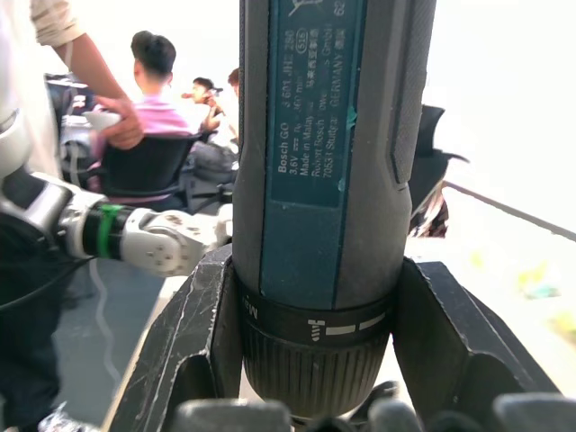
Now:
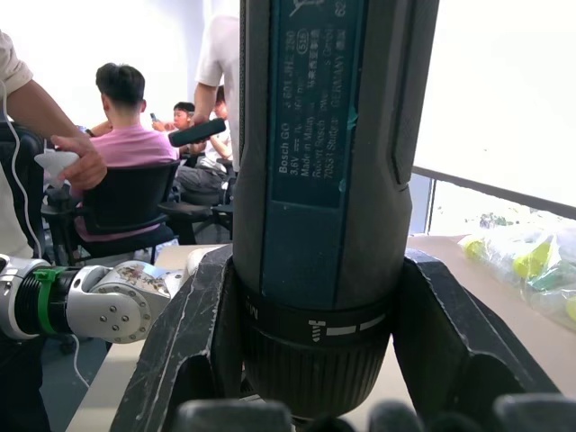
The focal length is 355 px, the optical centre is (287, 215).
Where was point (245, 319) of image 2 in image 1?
on the gripper
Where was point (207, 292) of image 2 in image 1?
on the gripper
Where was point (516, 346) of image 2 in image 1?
on the gripper
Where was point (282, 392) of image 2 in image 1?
on the gripper
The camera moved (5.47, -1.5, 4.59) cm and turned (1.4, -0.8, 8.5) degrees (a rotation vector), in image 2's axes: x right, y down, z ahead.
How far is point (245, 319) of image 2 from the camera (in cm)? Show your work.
Match in image 1: it moves with the camera, so can't triangulate
Estimated depth ≈ 7.9 cm
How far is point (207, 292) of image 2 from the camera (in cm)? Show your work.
Match in image 1: it moves with the camera, so can't triangulate
Estimated depth ≈ 6.7 cm
